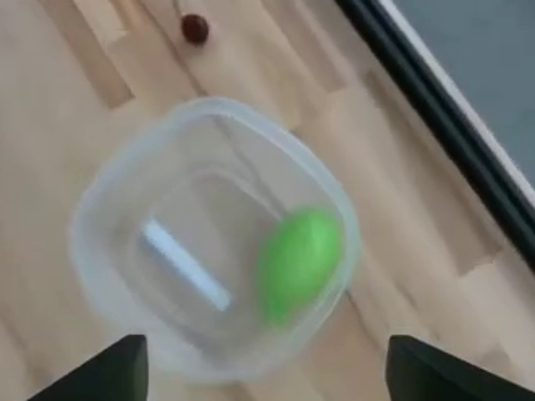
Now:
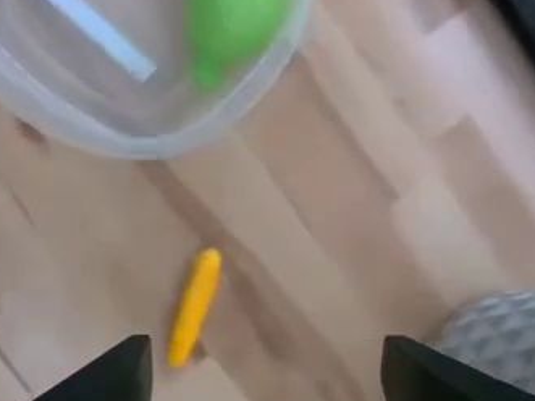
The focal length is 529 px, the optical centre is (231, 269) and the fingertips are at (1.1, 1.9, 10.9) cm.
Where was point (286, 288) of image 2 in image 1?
out of view
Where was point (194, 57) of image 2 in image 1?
[264, 295]
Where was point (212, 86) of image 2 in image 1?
[277, 319]
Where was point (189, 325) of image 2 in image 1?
out of view
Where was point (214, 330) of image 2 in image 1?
out of view
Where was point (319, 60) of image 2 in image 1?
[365, 300]
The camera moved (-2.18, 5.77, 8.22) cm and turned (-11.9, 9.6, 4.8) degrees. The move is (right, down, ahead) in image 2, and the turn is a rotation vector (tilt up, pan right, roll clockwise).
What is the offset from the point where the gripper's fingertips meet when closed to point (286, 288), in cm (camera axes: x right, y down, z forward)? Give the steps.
In image 1: out of view, so can't triangulate
Depth ≈ 31.8 cm
Right of the camera = (x − centre x) × depth ÷ focal length = (286 − 231) × 31.8 ÷ 529 = 3.3 cm
Down from the camera = (y − centre y) × depth ÷ focal length = (288 − 269) × 31.8 ÷ 529 = 1.1 cm
Offset = (right, down, depth) − fingertips = (3.3, 1.1, 31.8) − (1.1, 1.9, 10.9) = (2.2, -0.8, 20.9) cm
Is that point where the fingertips would close? no
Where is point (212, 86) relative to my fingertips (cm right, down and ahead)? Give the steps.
In image 1: (277, 319)
Lens distortion: small
With the camera's turn undone = (277, 319) rotated by (11.9, -9.6, -4.8) degrees = (187, 208)
Parallax in y = 208 − 86 = 122 px
Pixels from centre = 208 − 269 = -61 px
Depth = (focal length × move down − pixels from centre × move ahead) ÷ parallax = (529 × 5.77 − (-61) × 8.22) ÷ 122 = (3052.33 − (-501.42)) ÷ 122 = 3553.75 ÷ 122 = 29.1 cm
Right of the camera = (x − centre x) × depth ÷ focal length = (212 − 231) × 29.1 ÷ 529 = -1.0 cm
Down from the camera = (y − centre y) × depth ÷ focal length = (86 − 269) × 29.1 ÷ 529 = -10.1 cm
Offset = (right, down, depth) − fingertips = (-1.0, -10.1, 29.1) − (1.1, 1.9, 10.9) = (-2.1, -12.0, 18.2) cm
Is that point where the fingertips would close? no
